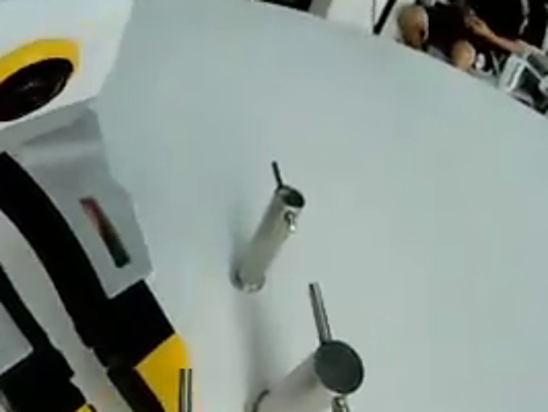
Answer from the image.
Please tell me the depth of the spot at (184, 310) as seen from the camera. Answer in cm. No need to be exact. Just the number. 20
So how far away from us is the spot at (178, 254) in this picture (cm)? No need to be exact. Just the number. 22
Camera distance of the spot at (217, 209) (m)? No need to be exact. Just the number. 0.25
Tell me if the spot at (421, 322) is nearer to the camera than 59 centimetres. Yes
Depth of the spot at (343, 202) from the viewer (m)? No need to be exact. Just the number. 0.30
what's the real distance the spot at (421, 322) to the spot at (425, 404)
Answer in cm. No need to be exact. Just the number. 5
